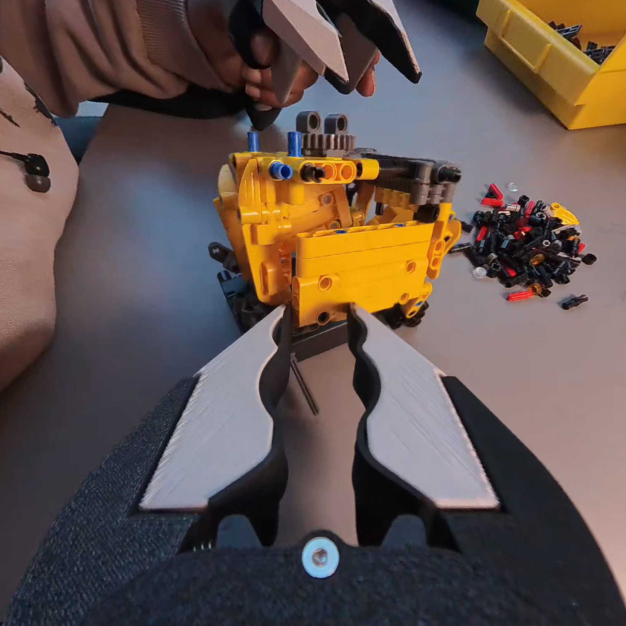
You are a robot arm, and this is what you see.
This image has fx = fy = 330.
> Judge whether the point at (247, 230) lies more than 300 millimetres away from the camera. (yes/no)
no
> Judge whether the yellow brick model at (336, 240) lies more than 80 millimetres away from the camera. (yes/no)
yes
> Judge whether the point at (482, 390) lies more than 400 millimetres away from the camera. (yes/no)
no
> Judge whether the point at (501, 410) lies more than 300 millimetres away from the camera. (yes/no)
no
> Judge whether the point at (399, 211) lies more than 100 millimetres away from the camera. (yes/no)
yes
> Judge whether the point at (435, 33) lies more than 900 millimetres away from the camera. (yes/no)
no
